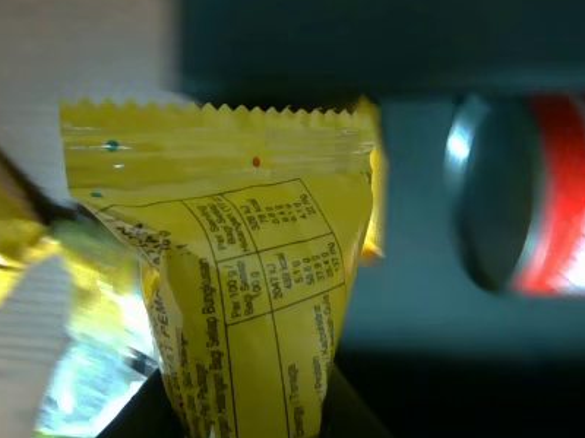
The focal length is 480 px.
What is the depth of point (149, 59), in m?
0.18
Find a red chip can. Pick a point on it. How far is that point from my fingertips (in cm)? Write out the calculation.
Where the fingertips would meet: pixel (239, 371), depth ≈ 9.5 cm
Red chip can: pixel (578, 168), depth ≈ 12.4 cm
Ahead = object depth - fingertip depth = 12.4 - 9.5 = 2.9 cm
Right of the fingertips ≈ 8.9 cm
Down from the fingertips ≈ -4.3 cm
Total distance = sqrt(ahead^2 + right^2 + down^2) = sqrt(2.9^2 + 8.9^2 + (-4.3)^2) = 10.3 cm
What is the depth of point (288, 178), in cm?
8.2
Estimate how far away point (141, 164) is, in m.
0.07
